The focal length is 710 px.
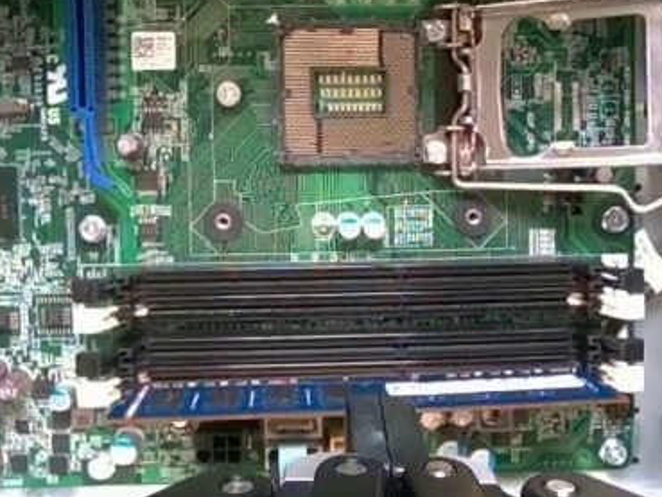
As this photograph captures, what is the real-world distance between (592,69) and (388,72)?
0.203 feet

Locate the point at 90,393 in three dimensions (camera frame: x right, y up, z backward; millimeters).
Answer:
(-66, -40, -198)

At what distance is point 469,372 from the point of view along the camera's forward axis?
0.21m

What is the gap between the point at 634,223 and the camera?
0.21m

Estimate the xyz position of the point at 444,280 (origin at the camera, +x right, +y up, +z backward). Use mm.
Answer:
(33, -9, -211)

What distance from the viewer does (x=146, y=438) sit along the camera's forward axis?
0.720 ft

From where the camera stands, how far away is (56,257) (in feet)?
0.70

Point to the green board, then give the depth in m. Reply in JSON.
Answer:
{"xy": [221, 121], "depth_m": 0.208}

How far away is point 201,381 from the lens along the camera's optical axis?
0.21 meters

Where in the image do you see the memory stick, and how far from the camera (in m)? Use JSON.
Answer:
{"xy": [293, 395], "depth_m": 0.194}

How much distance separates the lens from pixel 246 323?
211mm

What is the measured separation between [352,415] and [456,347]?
6.7 centimetres

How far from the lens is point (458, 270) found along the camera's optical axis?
8.28 inches

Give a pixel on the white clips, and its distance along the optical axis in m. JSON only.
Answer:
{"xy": [625, 377], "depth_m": 0.201}

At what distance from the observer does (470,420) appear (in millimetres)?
212

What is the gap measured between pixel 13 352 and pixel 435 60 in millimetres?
154

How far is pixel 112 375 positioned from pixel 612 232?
0.15 m
